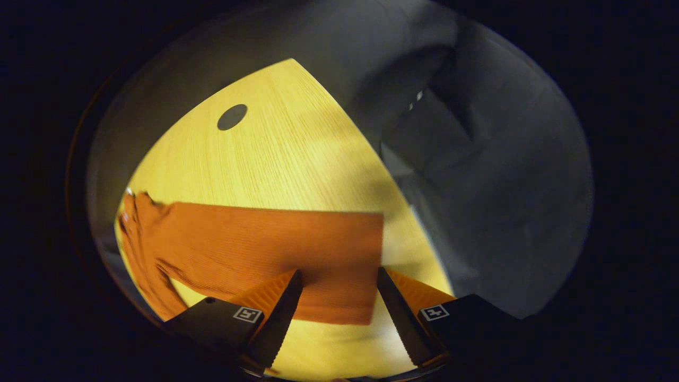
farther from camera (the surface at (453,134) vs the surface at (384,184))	The surface at (453,134)
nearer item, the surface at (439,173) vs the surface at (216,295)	The surface at (216,295)
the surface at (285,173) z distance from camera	6 inches
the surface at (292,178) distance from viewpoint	6 inches
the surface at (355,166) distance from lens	6 inches
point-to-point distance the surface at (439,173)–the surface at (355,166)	26 inches
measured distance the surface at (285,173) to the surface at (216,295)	7 inches
